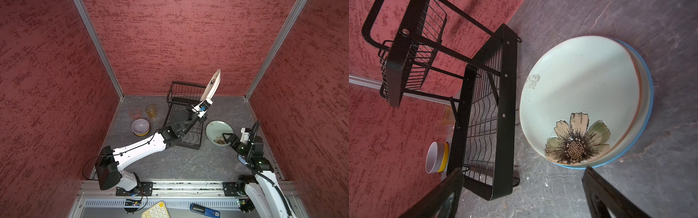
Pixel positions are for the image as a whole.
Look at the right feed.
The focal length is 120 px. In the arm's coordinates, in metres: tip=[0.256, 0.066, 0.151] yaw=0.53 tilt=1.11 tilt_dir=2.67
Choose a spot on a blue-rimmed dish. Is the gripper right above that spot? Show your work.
Blue-rimmed dish: pixel (651, 98)
Where the gripper would land: (580, 168)
Error right in the picture ≈ 0.087 m
Error up in the picture ≈ 0.068 m
Picture right, in the arm's axes = (cos(yaw), sin(yaw)) = (cos(0.53), sin(0.53)) = (0.863, 0.506)
Picture up, in the arm's axes = (-sin(yaw), cos(yaw)) = (-0.506, 0.863)
Move = error right · picture right + error up · picture up = 0.087 · (0.863, 0.506) + 0.068 · (-0.506, 0.863) = (0.041, 0.103) m
Goal = tip + move = (0.256, 0.066) + (0.041, 0.103) = (0.297, 0.169) m
Length of the move = √(0.041² + 0.103²) = 0.111 m
Lined up (within 0.02 m)? 0.111 ≥ 0.02, so no
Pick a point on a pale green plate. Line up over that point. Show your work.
Pale green plate: pixel (585, 84)
Where the gripper would land: (580, 168)
Error right in the picture ≈ 0.023 m
Error up in the picture ≈ 0.118 m
Picture right, in the arm's axes = (cos(yaw), sin(yaw)) = (cos(0.53), sin(0.53)) = (0.863, 0.506)
Picture up, in the arm's axes = (-sin(yaw), cos(yaw)) = (-0.506, 0.863)
Move = error right · picture right + error up · picture up = 0.023 · (0.863, 0.506) + 0.118 · (-0.506, 0.863) = (-0.040, 0.113) m
Goal = tip + move = (0.256, 0.066) + (-0.040, 0.113) = (0.216, 0.179) m
Length of the move = √((-0.040)² + 0.113²) = 0.120 m
Lined up to begin with (within 0.02 m)? 0.120 ≥ 0.02, so no
